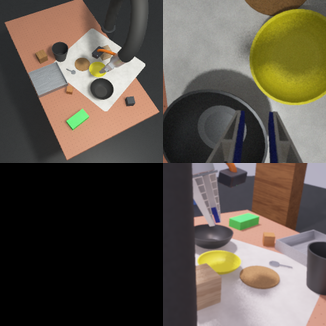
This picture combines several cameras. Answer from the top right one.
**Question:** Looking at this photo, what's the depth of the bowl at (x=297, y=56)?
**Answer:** 7.0 inches

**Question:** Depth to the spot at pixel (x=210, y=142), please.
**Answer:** 8.4 inches

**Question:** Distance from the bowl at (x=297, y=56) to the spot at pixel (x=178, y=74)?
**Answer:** 6.0 inches

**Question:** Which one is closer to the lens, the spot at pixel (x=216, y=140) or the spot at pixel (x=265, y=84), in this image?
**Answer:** the spot at pixel (x=265, y=84)

